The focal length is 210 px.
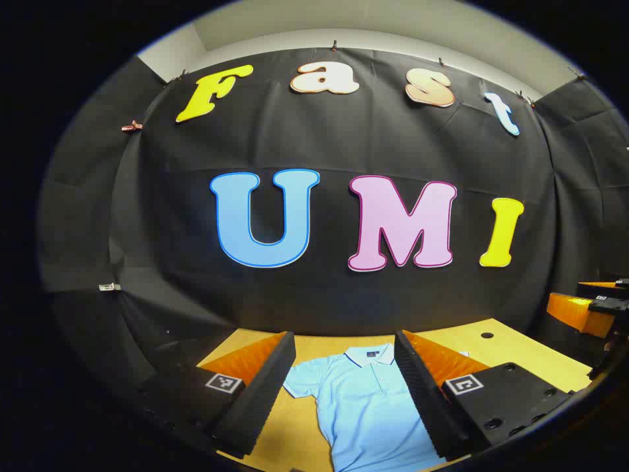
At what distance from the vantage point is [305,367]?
507 mm

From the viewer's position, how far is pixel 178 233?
629 millimetres

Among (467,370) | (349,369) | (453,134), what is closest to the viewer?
(467,370)

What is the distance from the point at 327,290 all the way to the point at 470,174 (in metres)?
0.655

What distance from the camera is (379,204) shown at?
0.585 metres

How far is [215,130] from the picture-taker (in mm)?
586

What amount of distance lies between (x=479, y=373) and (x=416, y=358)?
0.043 m

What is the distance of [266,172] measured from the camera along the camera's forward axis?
59.4 cm

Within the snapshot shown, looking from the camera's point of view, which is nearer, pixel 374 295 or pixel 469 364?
pixel 469 364

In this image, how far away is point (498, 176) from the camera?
52.1cm

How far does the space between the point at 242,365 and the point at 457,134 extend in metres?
0.852

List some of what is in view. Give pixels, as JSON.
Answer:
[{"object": "wooden table", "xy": [518, 354]}, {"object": "light blue polo shirt", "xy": [364, 410]}]

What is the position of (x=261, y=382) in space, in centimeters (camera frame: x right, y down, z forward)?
(-3.1, 7.9, 7.7)

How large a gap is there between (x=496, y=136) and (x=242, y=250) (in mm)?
1048

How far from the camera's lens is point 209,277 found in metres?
0.643

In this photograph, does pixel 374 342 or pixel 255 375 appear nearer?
pixel 255 375

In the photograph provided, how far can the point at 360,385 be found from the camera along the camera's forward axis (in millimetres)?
399

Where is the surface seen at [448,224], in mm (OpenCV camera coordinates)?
(420, -44, 574)
